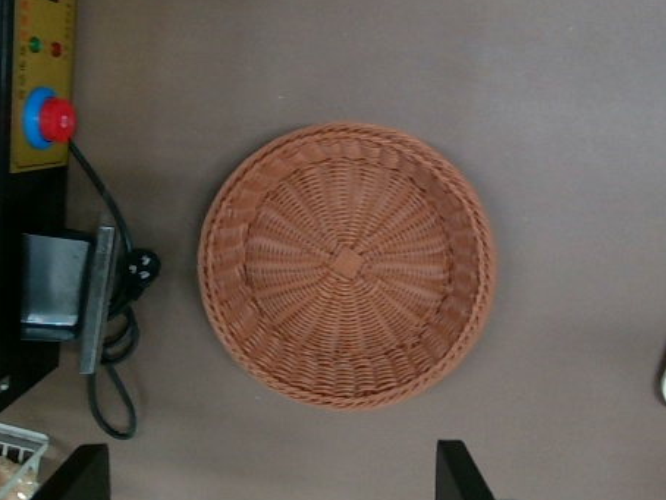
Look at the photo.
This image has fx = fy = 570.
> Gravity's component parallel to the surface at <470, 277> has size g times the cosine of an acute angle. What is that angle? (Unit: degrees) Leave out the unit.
36
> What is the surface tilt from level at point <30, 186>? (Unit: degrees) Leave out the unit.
90
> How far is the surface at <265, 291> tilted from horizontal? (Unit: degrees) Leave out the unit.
3
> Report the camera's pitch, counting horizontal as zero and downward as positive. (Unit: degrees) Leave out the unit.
77
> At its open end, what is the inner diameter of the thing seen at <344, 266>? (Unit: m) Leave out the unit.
0.271
